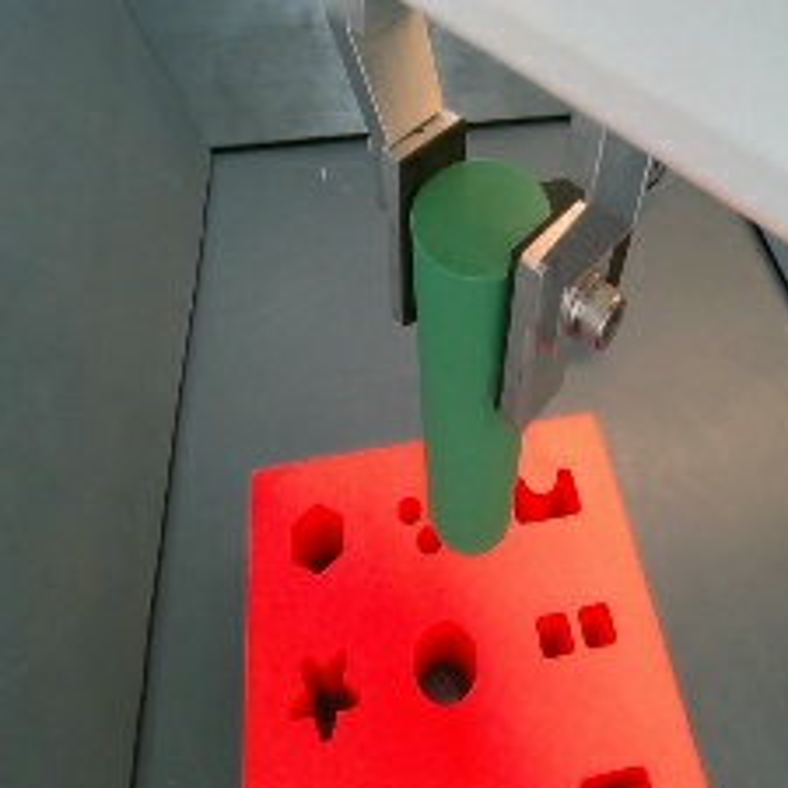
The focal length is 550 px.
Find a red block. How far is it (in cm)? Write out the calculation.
Position in the image: (565, 758)
Opposite edges: (250, 656), (667, 656)
Span in pixels = 667 − 250 = 417 px
True span ≈ 22.9 cm
Distance = focal length × true span / span in pixels = 550 × 22.9 / 417 = 30.2 cm
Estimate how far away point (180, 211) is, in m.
0.506
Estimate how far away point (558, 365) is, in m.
0.135
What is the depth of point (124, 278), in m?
0.428
